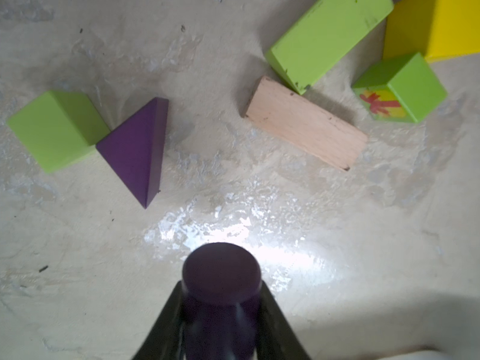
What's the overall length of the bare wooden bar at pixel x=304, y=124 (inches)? 2.9 in
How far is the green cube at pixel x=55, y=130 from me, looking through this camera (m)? 0.101 m
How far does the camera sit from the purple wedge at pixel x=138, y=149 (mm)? 105 mm
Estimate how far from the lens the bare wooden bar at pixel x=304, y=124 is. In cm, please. 11.7 cm
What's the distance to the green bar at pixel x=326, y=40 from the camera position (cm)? 10.4 cm
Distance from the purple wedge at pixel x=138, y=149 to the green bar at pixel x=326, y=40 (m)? 0.111 m
